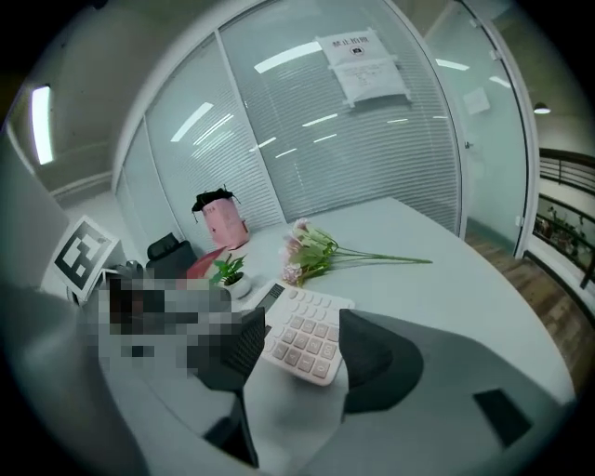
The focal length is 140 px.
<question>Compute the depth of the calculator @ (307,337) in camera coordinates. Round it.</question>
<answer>Approx. 16cm</answer>
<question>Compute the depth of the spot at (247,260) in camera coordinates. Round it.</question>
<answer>Approx. 52cm</answer>
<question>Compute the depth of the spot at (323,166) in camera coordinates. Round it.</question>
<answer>Approx. 71cm</answer>
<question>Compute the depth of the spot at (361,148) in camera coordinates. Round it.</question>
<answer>Approx. 62cm</answer>
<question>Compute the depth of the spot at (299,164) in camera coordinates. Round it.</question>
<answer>Approx. 72cm</answer>
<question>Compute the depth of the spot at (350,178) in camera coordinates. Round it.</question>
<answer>Approx. 70cm</answer>
